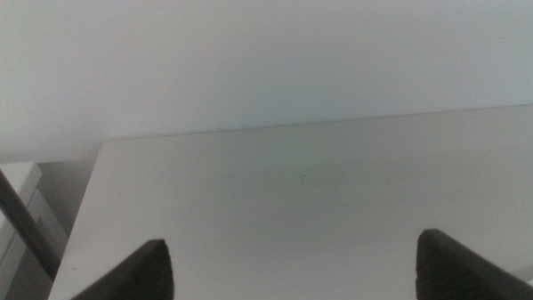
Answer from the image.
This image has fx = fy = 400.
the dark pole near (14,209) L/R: left
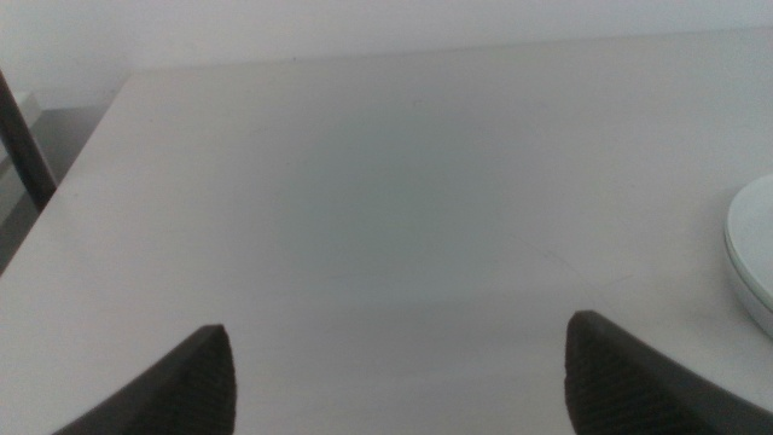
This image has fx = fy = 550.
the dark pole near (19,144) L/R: left
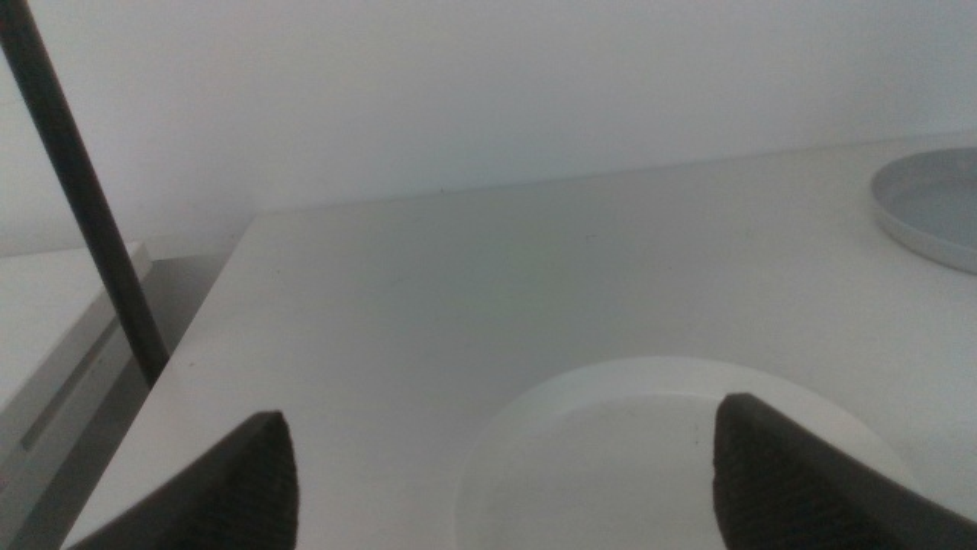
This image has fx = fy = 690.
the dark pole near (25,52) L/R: left
